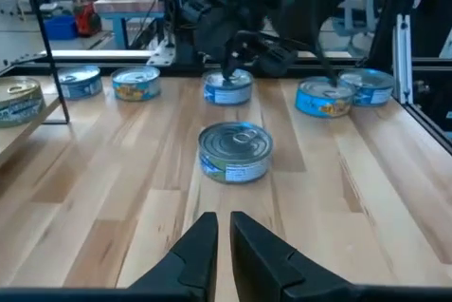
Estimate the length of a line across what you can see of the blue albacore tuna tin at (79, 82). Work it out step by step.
Physical size ≈ 6.9 cm
Endpoints: (61, 85), (101, 79)
Size in the image = √((101 − 61)² + (85 − 79)²) = 40 px
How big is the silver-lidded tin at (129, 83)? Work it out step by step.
Physical size ≈ 7.8 cm
Endpoints: (113, 83), (159, 83)
Size in the image = 159 − 113 = 46 px
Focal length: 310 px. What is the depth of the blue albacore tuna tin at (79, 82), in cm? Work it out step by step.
Distance = focal length × physical size ÷ size in the image = 310 × 6.9 ÷ 40 = 53.5 cm
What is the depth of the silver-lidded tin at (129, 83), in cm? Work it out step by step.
Distance = focal length × physical size ÷ size in the image = 310 × 7.8 ÷ 46 = 52.6 cm
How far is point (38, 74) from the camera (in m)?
0.64
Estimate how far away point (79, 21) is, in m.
4.06
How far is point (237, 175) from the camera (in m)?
0.33
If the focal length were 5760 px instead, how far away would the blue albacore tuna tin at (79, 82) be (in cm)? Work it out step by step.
Distance = focal length × physical size ÷ size in the image = 5760 × 6.9 ÷ 40 = 993.6 cm
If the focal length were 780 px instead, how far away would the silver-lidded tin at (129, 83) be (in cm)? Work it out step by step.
Distance = focal length × physical size ÷ size in the image = 780 × 7.8 ÷ 46 = 132.3 cm
